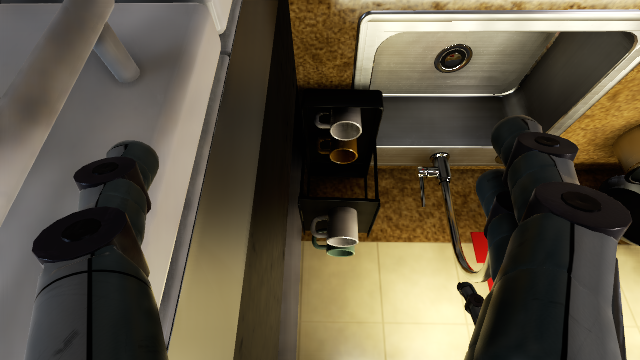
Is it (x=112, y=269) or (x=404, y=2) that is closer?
(x=112, y=269)

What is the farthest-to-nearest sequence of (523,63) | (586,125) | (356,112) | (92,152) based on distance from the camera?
(523,63) → (586,125) → (356,112) → (92,152)

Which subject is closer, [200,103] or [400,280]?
[200,103]

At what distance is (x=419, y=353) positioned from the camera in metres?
0.72

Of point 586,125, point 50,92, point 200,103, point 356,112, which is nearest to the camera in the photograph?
point 50,92

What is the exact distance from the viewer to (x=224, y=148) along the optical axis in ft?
1.06

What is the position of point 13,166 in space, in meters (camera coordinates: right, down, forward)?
(-0.138, -0.006, 0.142)

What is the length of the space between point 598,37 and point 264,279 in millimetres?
806

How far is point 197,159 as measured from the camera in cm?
27.9

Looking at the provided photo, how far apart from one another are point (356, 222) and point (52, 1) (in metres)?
0.56

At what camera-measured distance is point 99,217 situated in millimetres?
82

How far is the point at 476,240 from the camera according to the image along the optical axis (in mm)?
796

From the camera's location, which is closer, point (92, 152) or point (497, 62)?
point (92, 152)

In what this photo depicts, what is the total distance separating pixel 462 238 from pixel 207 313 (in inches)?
29.43

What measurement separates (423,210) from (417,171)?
0.12m

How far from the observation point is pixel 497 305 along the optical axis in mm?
53

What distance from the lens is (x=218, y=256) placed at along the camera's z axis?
0.31 m

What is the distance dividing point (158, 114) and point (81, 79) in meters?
0.08

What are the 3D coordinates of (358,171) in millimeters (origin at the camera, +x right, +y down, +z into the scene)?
(111, -24, 904)

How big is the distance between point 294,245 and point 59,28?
2.396 feet

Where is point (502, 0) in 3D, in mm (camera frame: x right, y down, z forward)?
(286, -281, 492)

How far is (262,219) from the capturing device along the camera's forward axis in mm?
523

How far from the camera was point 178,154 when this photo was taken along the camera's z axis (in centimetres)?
22.6
